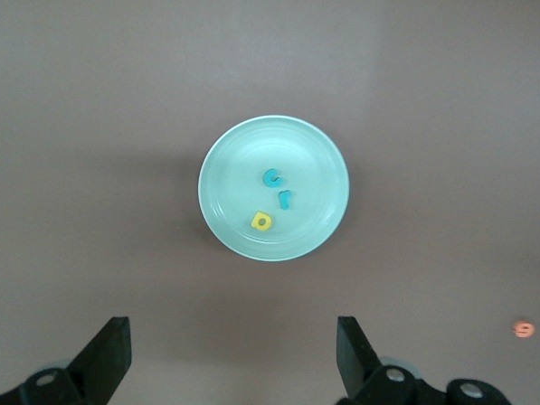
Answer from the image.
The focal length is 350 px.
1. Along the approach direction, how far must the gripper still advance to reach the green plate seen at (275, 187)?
31.9 centimetres
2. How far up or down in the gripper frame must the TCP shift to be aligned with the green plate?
4.0 centimetres up
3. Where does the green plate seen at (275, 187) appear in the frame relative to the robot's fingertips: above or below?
above
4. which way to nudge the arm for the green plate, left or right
right
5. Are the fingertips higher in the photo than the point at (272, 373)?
yes
